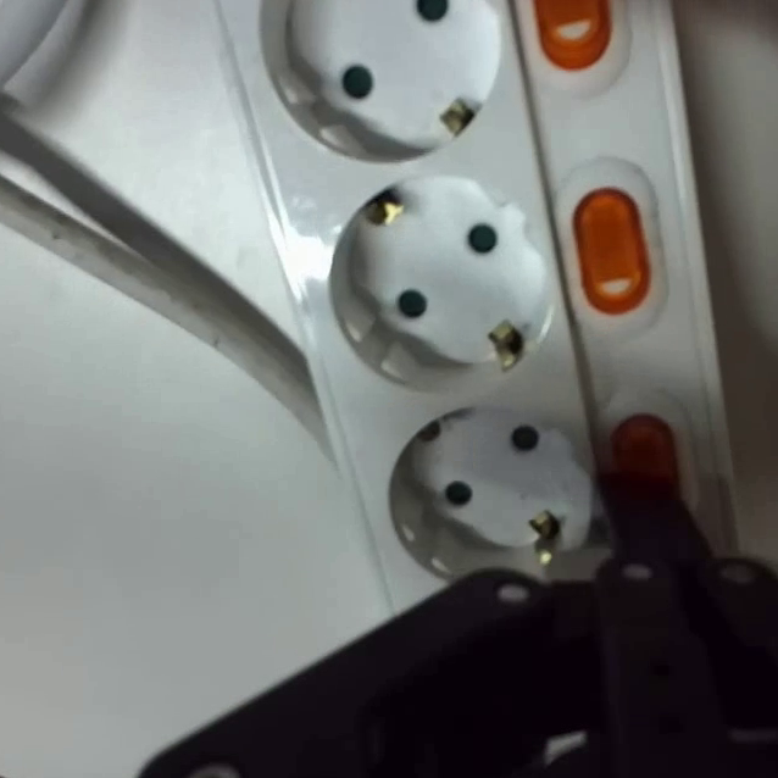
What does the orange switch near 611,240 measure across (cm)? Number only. 1.1
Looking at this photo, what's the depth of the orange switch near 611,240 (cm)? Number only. 15.4
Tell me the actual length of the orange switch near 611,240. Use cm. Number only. 2.2
